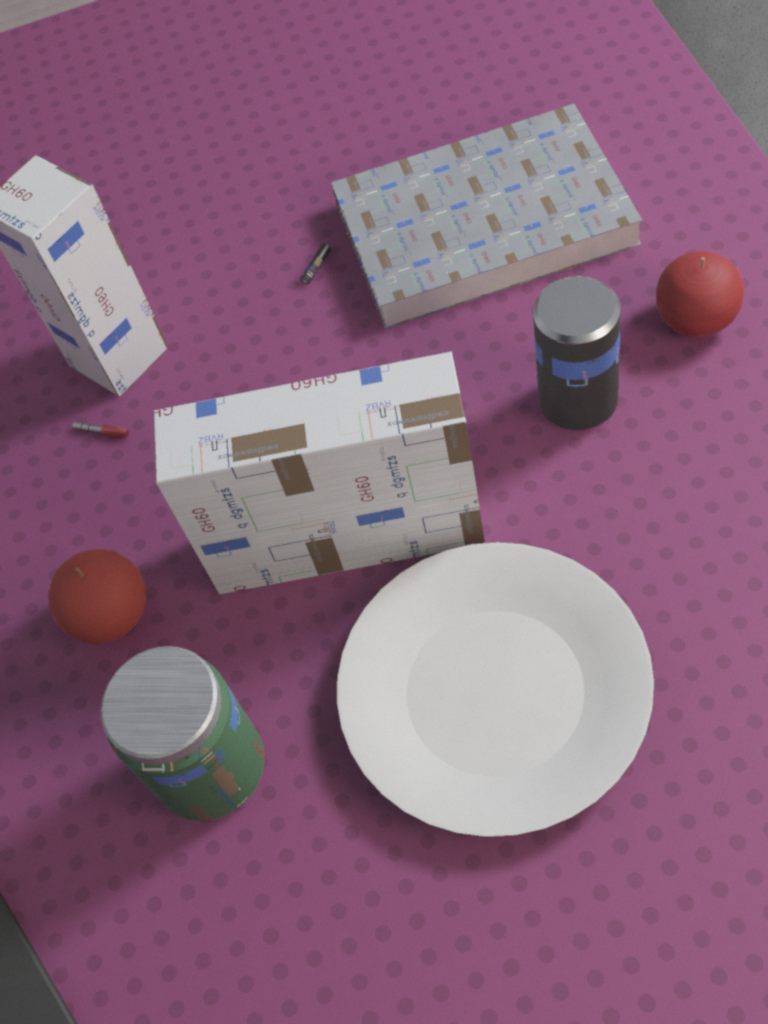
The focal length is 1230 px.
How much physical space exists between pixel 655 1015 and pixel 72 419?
689mm

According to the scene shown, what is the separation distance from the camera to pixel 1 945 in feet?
2.807

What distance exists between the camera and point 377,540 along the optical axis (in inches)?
37.44

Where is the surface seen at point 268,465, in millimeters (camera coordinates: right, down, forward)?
(-80, -32, 848)

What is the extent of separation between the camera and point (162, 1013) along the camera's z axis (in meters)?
0.827

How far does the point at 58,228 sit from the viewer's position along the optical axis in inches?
37.72

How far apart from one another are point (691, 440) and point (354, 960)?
1.580 ft

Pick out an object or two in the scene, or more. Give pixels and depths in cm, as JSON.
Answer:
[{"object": "battery", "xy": [315, 264], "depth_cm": 114.9}, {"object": "plate", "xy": [495, 689], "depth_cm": 90.8}]

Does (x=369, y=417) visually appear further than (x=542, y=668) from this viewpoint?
No

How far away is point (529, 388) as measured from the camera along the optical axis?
1.050 meters

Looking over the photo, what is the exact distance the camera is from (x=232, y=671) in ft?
3.125

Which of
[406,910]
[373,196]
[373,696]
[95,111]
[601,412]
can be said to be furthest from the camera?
[95,111]

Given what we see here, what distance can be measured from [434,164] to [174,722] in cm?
62.0

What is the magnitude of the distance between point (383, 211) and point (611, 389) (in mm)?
300

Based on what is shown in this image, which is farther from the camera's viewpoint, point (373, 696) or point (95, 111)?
point (95, 111)

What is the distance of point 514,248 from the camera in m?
1.093

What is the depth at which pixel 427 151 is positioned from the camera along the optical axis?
117.3 centimetres

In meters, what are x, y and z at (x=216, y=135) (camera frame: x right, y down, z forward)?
(-0.174, -0.391, 1.278)
